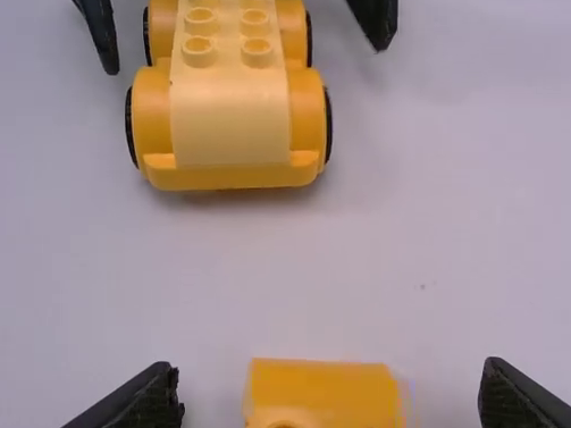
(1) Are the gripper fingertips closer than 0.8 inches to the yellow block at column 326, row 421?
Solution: yes
